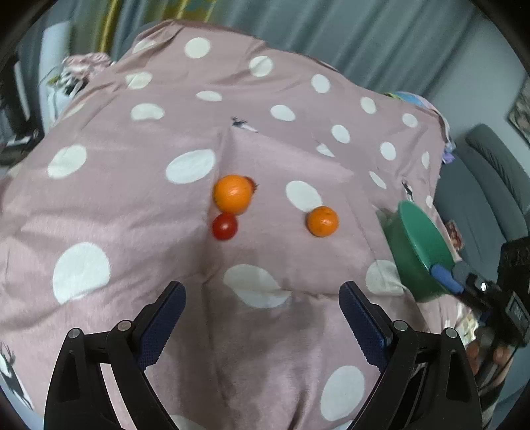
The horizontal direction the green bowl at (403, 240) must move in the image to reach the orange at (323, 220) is left.
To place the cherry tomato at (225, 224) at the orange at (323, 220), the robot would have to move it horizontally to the right in the image.
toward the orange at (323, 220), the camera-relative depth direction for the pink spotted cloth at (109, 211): farther
